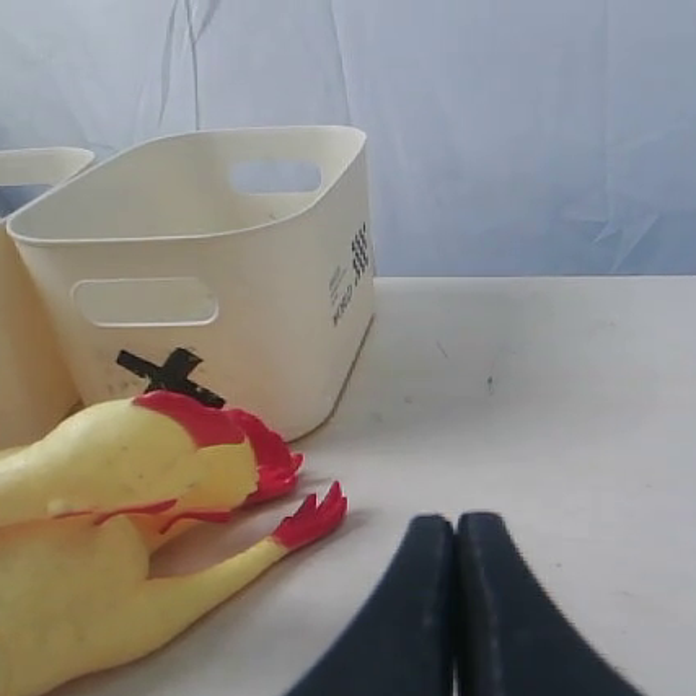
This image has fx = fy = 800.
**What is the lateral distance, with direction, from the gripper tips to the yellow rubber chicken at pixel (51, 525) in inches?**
6.4in to the left, approximately.

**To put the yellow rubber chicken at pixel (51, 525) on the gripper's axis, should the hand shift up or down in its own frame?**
Shift down.

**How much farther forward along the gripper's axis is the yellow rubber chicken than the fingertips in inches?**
7.3in along the approach axis.

